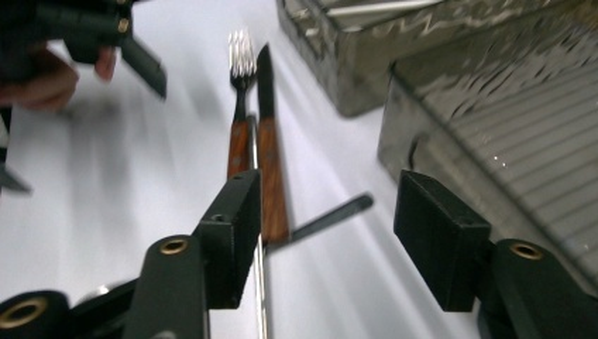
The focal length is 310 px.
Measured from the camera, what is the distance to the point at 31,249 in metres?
0.206

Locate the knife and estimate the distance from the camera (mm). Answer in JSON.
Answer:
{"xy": [268, 151], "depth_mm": 217}

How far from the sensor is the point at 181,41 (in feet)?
1.058

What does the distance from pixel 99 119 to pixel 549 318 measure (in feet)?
1.040

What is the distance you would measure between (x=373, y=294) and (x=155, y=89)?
0.189 metres

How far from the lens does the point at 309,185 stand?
0.687ft

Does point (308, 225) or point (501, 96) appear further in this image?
point (501, 96)

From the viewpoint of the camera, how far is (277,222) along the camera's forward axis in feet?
0.606

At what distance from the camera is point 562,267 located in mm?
61

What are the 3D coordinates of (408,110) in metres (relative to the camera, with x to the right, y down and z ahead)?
(0.054, -0.029, 0.150)

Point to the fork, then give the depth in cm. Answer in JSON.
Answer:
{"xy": [240, 106], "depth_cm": 25.1}

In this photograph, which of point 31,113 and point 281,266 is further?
point 31,113

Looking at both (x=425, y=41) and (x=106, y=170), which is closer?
(x=425, y=41)

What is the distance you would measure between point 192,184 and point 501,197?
0.186m

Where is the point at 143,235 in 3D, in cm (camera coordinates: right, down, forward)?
(-10.3, 4.4, 20.3)

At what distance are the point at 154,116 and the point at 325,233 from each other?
0.594ft

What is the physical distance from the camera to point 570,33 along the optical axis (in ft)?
0.662

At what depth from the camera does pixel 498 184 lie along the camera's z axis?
0.112 metres

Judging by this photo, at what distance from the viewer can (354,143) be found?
0.225m
